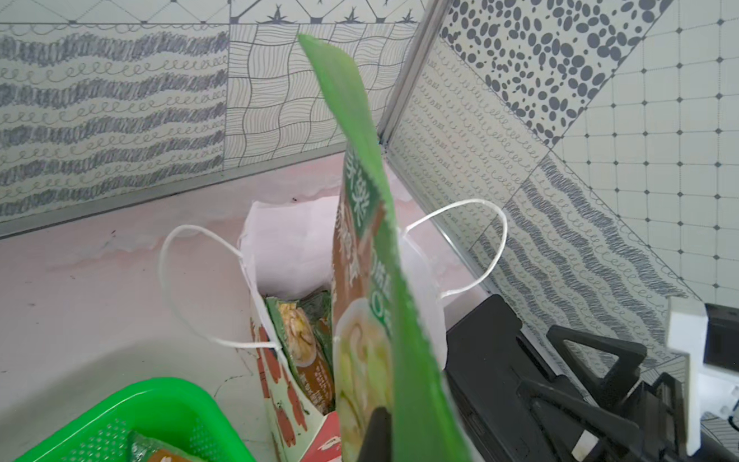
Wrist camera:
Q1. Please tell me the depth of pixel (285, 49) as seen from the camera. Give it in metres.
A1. 0.604 metres

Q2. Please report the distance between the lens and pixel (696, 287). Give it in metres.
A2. 0.514 metres

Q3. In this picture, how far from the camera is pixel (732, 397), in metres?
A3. 0.234 metres

